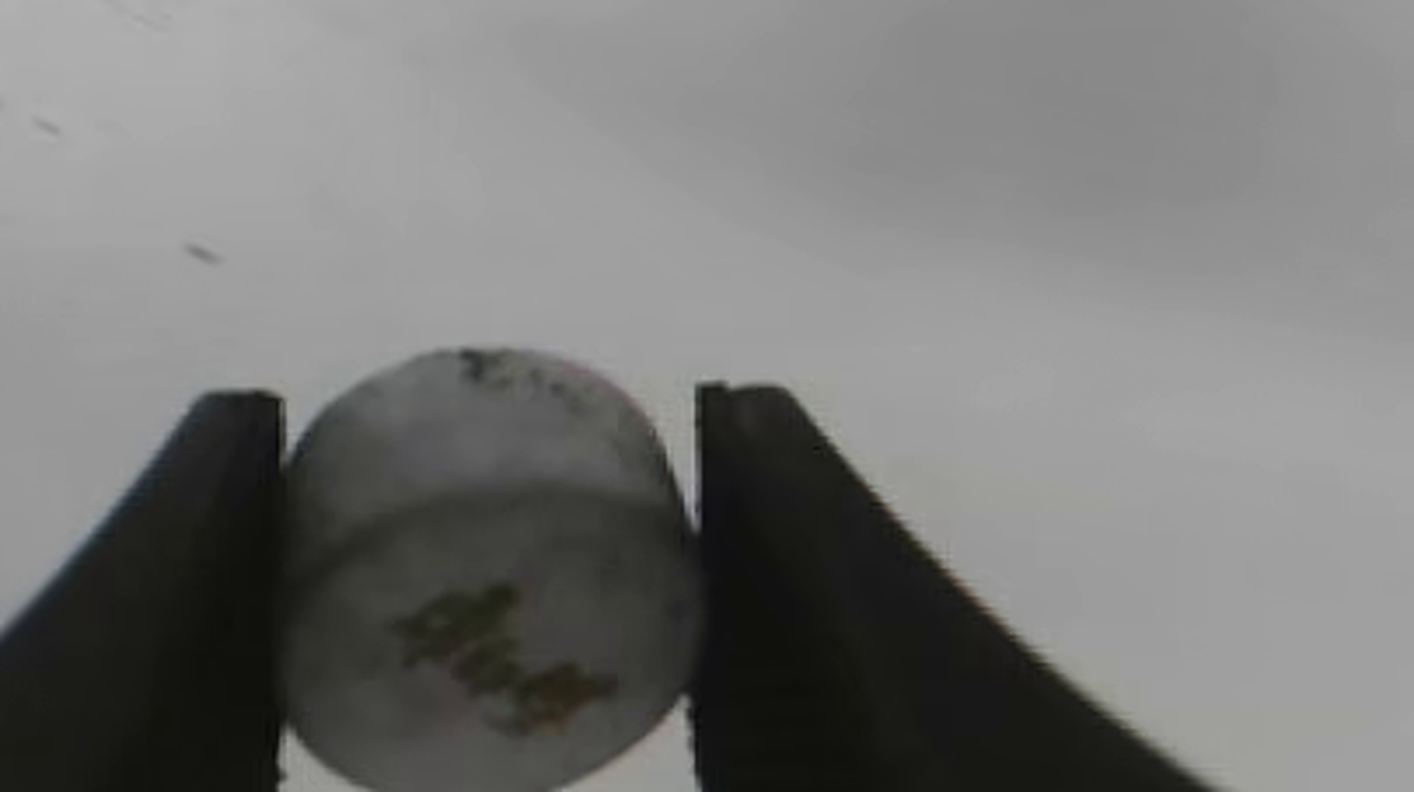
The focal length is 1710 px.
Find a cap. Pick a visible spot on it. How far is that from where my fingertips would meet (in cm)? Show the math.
Where the fingertips would meet: pixel (497, 528), depth ≈ 12.1 cm
Cap: pixel (480, 573), depth ≈ 10.4 cm
Ahead = object depth - fingertip depth = 10.4 - 12.1 = -1.7 cm
Right of the fingertips ≈ -0.1 cm
Down from the fingertips ≈ -0.1 cm
Straight-line distance = √(ahead² + right² + down²) = √((-1.7)² + (-0.1)² + (-0.1)²) = 1.7 cm
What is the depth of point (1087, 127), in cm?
25.3
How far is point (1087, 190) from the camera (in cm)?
25.7
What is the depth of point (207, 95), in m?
0.246
